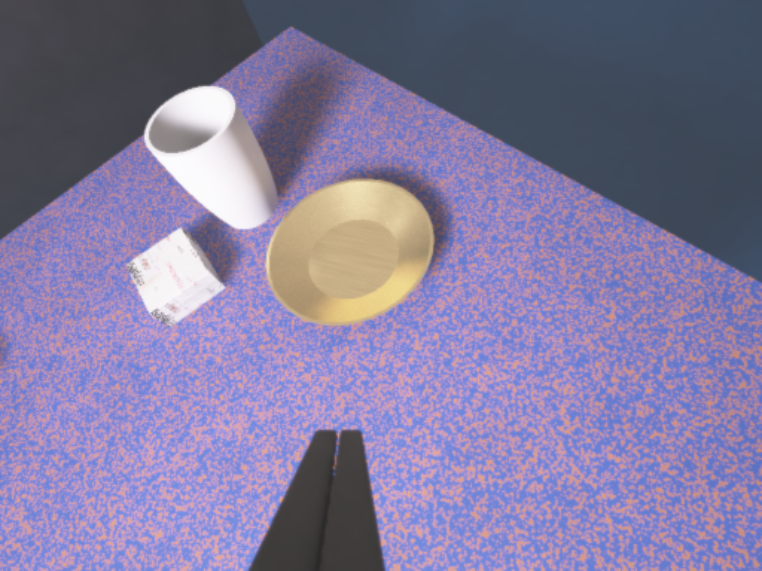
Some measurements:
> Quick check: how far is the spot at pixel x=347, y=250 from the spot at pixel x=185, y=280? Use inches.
6 in
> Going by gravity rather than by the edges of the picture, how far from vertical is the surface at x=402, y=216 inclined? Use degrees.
56 degrees
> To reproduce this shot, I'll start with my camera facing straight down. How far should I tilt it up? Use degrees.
31 degrees
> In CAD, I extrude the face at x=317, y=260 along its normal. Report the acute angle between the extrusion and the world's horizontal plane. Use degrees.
90 degrees
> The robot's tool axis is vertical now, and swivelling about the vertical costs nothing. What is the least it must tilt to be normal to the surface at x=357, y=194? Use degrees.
35 degrees
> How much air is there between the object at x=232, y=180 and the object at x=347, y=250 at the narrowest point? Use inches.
1 in
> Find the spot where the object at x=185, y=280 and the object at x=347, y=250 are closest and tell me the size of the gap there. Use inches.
2 in
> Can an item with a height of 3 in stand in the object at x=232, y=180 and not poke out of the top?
yes
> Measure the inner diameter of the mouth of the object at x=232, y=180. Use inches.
3 in
